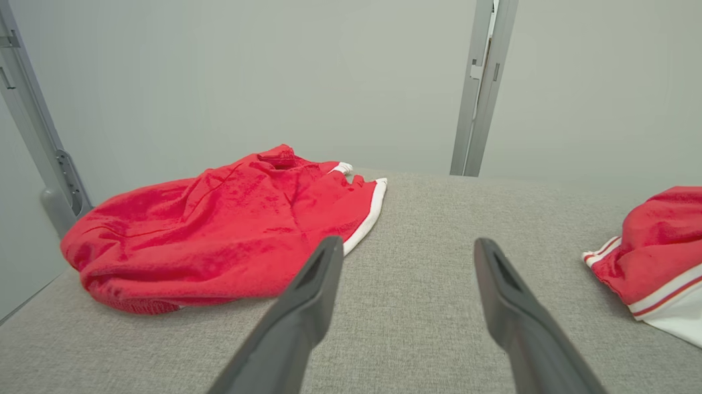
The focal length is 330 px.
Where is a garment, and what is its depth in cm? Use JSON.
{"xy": [155, 265], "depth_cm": 22.0}
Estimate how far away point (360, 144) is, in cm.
78.9
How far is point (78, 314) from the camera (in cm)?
23.0
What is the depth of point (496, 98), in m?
0.720
